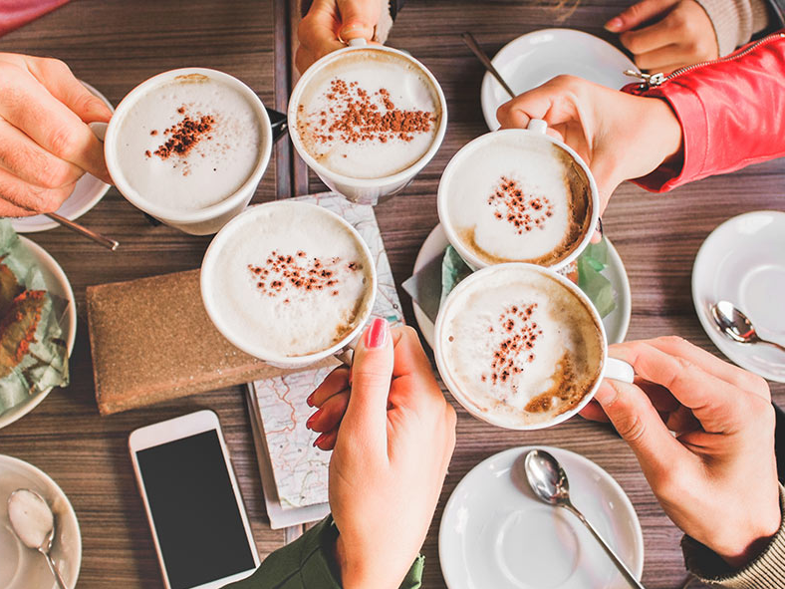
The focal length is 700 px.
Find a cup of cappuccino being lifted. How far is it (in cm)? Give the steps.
Pixel: (189, 148)
Edges: (116, 184), (265, 111)
Span in pixels = sqrt((265 - 116)^2 + (184 - 111)^2) = 166 px
True span: about 10.8 cm
Depth = focal length * true span / span in pixels = 700 * 10.8 / 166 = 45.5 cm
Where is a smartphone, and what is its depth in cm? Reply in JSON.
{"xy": [192, 506], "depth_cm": 48.6}
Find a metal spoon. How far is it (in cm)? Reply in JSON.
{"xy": [559, 494], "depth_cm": 49.8}
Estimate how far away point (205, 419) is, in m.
0.498
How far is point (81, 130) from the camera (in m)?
0.423
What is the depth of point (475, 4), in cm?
58.2
